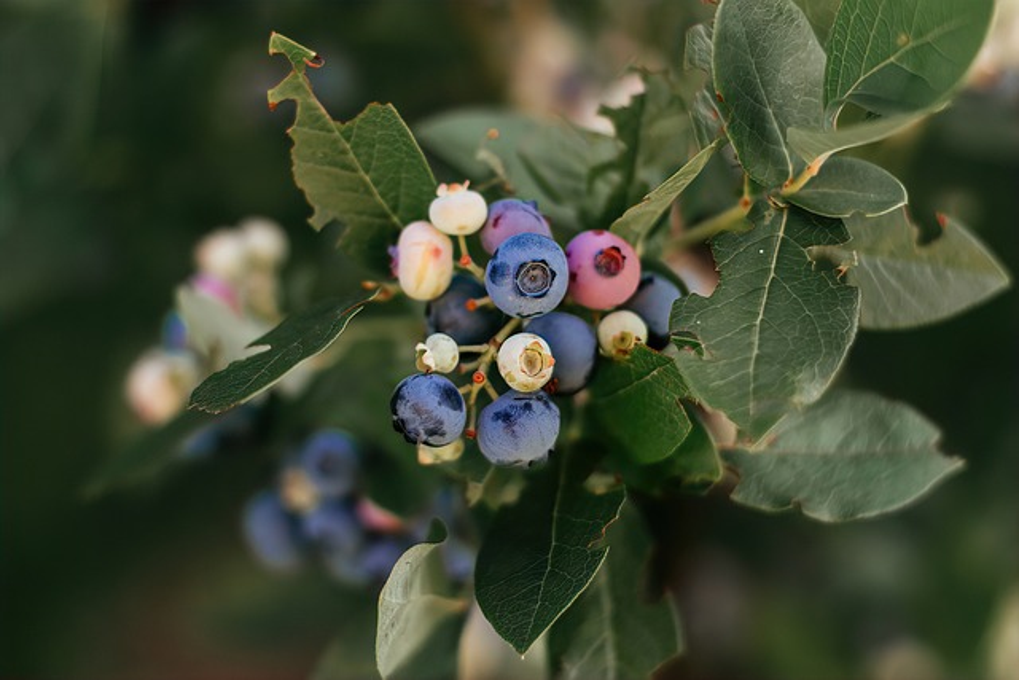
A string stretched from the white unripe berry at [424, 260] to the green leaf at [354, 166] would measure 2.3 cm.
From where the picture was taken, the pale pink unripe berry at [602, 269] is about 24.7 cm away.
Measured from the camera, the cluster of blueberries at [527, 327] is 24.8 cm away.
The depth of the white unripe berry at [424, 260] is 24.8 cm.
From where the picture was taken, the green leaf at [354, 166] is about 25.9 cm away.
